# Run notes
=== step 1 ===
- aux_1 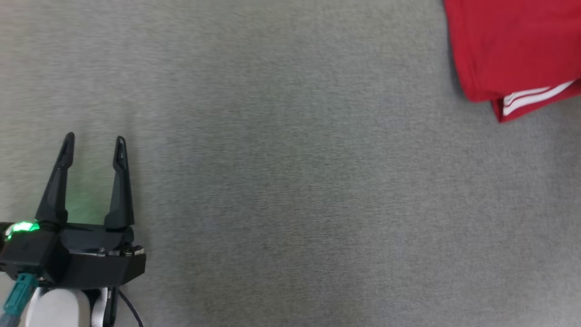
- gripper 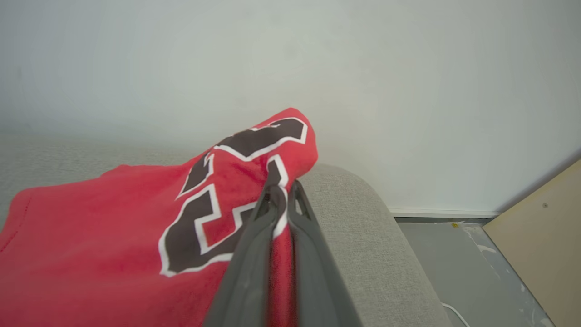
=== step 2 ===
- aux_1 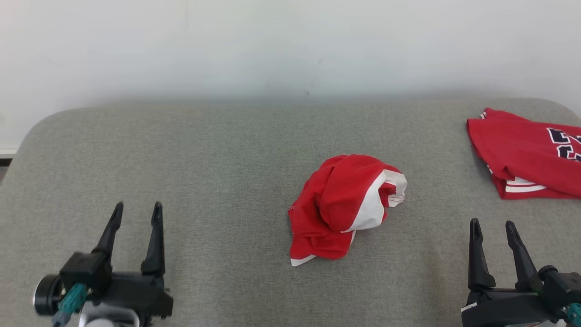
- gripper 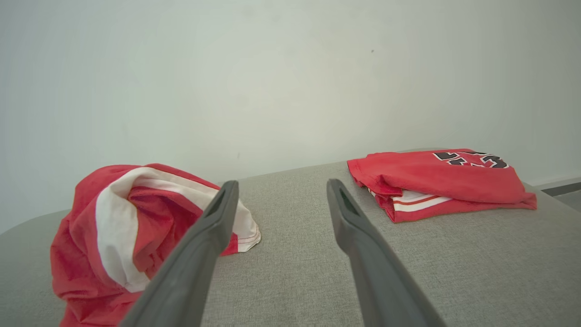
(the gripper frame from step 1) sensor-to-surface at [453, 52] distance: 33.3cm
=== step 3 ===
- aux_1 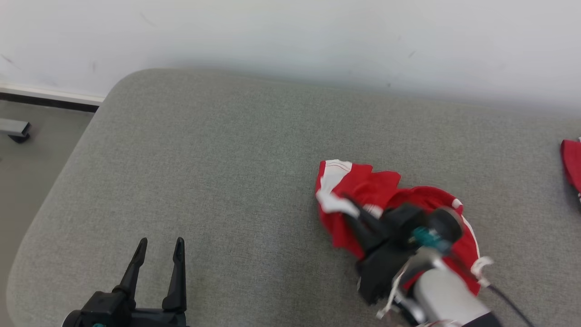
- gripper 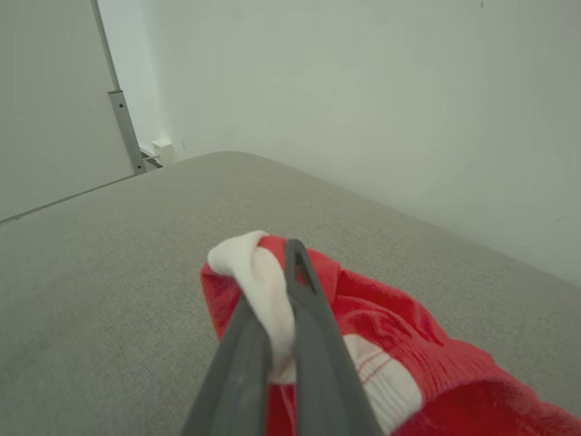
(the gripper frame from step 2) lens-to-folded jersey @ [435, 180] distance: 28.4cm
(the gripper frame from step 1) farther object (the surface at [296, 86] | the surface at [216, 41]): the surface at [296, 86]
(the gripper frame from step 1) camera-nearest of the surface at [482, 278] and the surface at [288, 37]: the surface at [288, 37]
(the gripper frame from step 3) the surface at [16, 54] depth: 77.4cm
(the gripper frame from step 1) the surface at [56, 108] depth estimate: 30.8cm
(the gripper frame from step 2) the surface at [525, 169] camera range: 63.9cm
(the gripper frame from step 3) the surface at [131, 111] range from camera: 106.7cm
